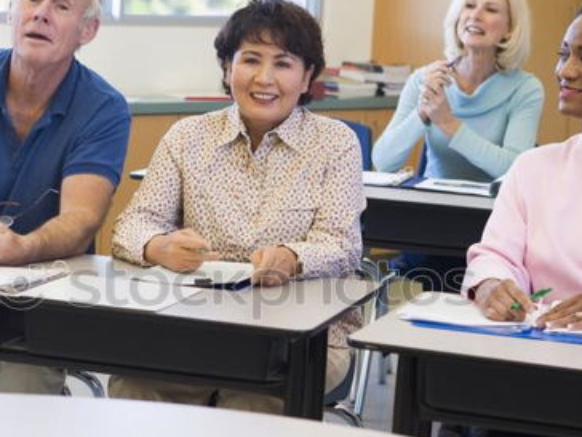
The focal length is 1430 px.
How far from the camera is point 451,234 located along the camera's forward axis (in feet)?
13.6

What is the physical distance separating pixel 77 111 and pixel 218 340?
88cm

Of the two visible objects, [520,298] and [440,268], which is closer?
[520,298]

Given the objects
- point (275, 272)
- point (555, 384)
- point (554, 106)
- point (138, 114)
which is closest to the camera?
point (555, 384)

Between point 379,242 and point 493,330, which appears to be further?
point 379,242

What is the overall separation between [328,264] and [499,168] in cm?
164

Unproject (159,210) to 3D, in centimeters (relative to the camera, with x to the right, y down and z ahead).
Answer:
(-30, -2, 321)

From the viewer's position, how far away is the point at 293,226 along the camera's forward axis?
10.4 feet

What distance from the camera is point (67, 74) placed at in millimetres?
3375

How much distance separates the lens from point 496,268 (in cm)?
290

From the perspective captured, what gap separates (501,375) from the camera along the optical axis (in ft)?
8.14

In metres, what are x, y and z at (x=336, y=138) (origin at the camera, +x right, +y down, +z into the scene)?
(0.10, -0.18, 3.22)

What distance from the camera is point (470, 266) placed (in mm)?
2925

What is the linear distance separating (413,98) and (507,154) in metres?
0.46

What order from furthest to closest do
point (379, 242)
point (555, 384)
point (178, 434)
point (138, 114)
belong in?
point (138, 114)
point (379, 242)
point (555, 384)
point (178, 434)

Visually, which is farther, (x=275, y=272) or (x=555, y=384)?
(x=275, y=272)

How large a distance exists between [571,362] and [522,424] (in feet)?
0.57

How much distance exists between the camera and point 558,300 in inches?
115

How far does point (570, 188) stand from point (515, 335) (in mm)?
530

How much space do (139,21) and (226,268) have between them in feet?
11.4

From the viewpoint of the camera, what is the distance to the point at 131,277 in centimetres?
296

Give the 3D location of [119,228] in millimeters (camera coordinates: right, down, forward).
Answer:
(-383, 21, 3186)

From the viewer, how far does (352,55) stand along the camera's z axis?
7261 millimetres
